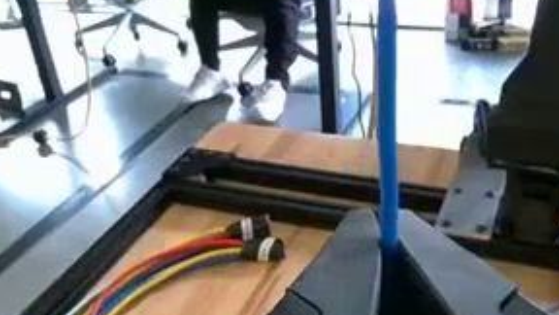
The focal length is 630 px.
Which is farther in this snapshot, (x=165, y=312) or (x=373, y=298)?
(x=165, y=312)

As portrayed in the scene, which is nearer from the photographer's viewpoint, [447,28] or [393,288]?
[393,288]

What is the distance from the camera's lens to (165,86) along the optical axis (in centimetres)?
264.3

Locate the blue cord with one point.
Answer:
(385, 16)

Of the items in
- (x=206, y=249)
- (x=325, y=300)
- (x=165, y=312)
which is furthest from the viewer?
(x=206, y=249)

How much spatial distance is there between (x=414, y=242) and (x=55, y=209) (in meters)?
2.058

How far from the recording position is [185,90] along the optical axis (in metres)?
2.596

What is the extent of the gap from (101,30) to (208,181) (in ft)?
9.279

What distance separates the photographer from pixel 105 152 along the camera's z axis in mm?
2258

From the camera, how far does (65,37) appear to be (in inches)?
125.20

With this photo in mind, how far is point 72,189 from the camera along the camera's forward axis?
208.3cm

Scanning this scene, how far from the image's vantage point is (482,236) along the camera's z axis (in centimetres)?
45.2

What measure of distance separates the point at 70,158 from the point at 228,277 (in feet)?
6.264

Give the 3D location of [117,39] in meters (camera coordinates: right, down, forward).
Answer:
(-0.795, -0.582, 3.122)

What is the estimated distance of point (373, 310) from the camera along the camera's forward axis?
71 millimetres

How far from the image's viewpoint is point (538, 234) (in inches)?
17.59

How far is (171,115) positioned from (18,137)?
583 mm

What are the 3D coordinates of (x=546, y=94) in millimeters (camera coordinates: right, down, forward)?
(191, -45, 438)
